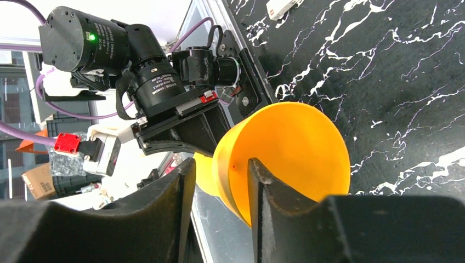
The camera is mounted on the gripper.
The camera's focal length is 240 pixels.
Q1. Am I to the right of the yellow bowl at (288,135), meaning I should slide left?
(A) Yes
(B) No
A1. (B)

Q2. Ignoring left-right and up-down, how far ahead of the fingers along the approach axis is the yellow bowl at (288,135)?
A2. 27 mm

